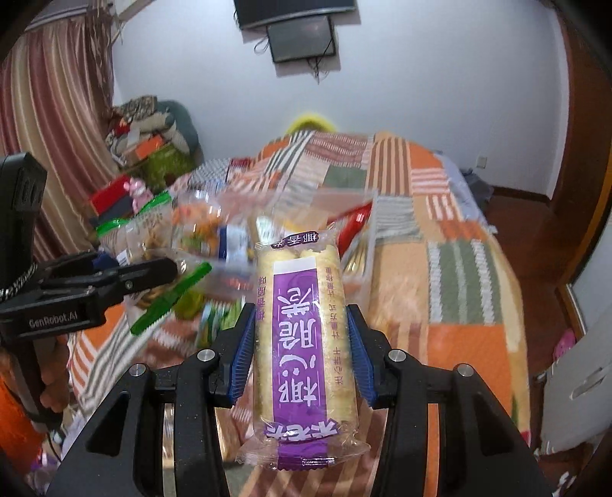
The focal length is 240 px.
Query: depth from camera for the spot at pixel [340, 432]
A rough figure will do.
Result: roughly 7cm
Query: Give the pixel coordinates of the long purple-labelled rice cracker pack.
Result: [302, 340]
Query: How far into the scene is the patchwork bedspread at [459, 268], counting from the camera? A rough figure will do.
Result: roughly 24cm
